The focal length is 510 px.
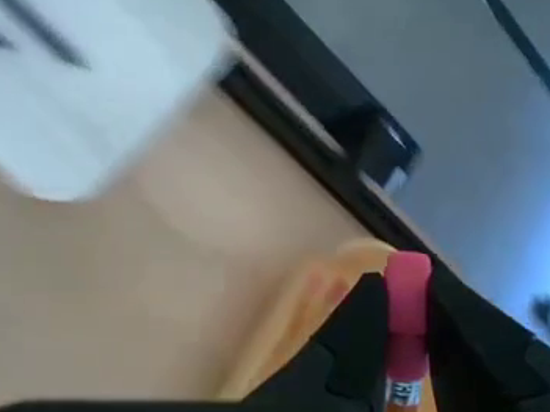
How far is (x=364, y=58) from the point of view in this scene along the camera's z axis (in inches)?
57.22

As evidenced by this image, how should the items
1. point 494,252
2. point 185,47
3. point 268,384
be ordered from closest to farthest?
point 268,384 < point 185,47 < point 494,252

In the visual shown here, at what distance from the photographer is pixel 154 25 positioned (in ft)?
1.122

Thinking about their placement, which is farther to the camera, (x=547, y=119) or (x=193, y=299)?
(x=547, y=119)

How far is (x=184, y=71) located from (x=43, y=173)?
0.105m

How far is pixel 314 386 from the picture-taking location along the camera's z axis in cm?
6.3

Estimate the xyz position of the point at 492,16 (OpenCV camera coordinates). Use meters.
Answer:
(0.748, -0.655, 1.673)

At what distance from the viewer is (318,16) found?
55.14 inches

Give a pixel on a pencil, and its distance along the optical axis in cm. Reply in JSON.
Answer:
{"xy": [408, 351], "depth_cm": 9.3}

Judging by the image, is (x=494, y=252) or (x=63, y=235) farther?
(x=494, y=252)

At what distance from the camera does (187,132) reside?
1.203 feet

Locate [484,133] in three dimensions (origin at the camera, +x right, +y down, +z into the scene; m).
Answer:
(0.704, -0.244, 1.632)

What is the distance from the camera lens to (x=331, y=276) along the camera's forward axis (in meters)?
0.347

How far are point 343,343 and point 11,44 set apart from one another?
1.056 feet

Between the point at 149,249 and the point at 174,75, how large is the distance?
11.8 centimetres

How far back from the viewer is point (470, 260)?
1.585 m

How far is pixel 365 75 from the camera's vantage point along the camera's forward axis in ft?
4.768

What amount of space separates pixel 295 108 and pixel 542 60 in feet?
5.736
